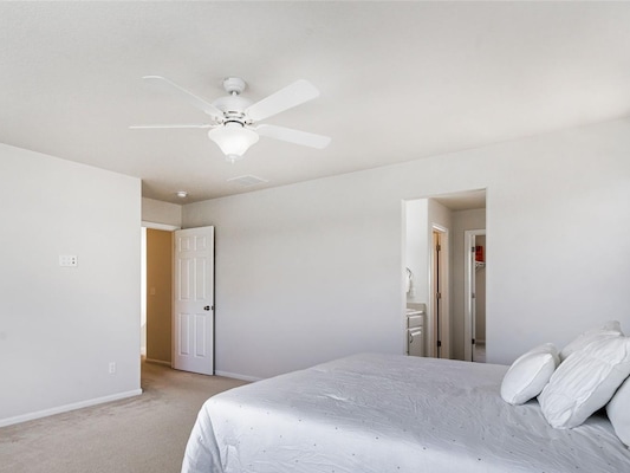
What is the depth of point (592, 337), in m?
1.915
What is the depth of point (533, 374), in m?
1.709
